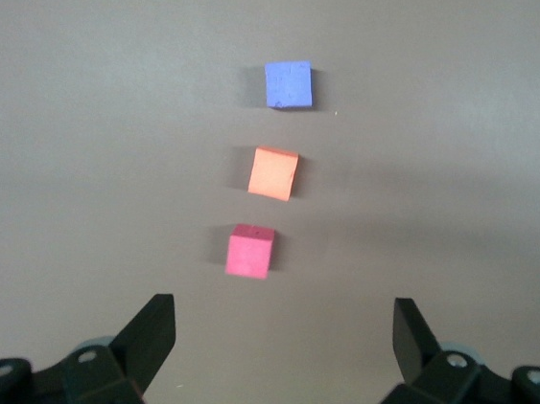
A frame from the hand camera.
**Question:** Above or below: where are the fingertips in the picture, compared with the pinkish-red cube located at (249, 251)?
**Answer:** below

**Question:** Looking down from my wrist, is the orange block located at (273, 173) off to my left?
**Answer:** yes

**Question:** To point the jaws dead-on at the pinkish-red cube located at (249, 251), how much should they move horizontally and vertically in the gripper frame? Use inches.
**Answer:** left 2.9 inches, down 3.0 inches

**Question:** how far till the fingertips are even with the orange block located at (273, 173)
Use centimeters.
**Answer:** approx. 36.8 centimeters

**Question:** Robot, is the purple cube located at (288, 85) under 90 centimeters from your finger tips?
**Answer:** yes

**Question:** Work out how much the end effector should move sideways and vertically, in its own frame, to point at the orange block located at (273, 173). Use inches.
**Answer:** left 1.5 inches, up 1.4 inches

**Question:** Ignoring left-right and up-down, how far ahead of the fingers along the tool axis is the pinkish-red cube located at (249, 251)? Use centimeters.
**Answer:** approx. 37.0 centimeters

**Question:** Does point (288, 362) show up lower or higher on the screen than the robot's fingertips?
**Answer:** lower

